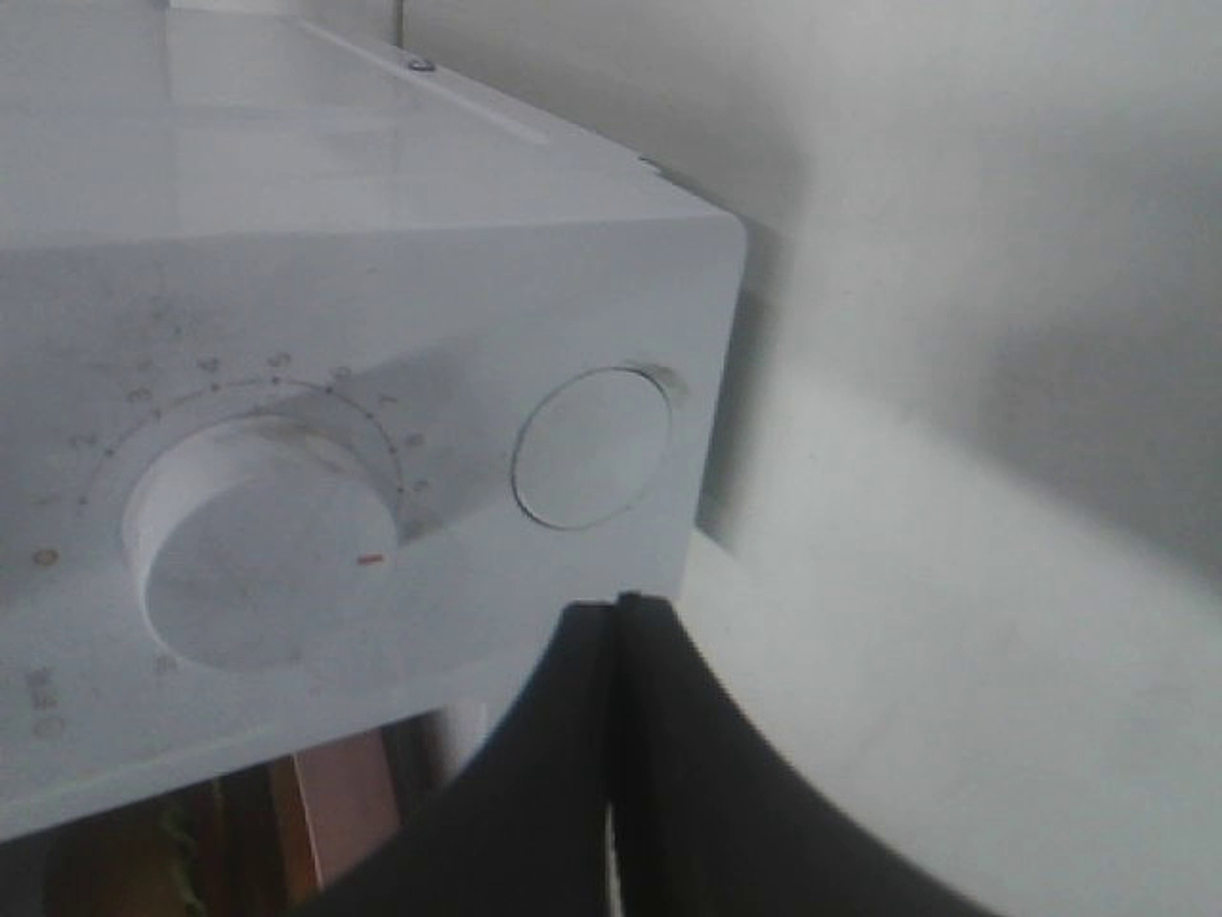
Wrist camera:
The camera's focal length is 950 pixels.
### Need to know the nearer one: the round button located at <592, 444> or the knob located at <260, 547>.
Between the round button located at <592, 444> and the knob located at <260, 547>, the one that comes first in depth is the knob.

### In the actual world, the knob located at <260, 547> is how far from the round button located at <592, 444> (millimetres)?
From the knob located at <260, 547> to the round button located at <592, 444> it is 64 mm.

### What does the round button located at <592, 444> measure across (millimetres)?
Measured across, the round button located at <592, 444> comes to 35 mm.

